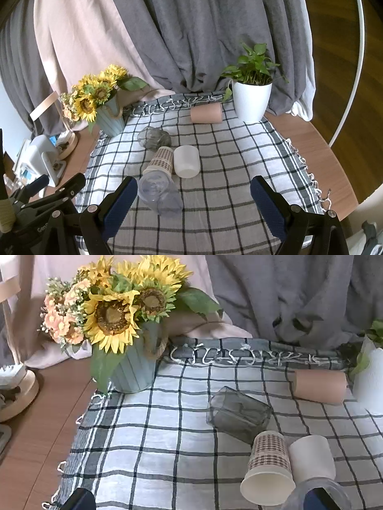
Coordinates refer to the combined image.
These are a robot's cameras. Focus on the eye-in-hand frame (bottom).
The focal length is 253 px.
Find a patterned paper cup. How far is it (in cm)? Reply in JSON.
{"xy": [266, 468], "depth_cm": 29.8}
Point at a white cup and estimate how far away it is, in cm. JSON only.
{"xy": [311, 460], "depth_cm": 32.0}
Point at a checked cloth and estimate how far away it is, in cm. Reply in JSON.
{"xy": [161, 509], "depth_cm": 32.6}
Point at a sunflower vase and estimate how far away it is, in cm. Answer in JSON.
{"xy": [131, 332], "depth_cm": 33.0}
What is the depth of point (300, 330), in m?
0.563
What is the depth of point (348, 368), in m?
0.562
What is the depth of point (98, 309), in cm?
31.7
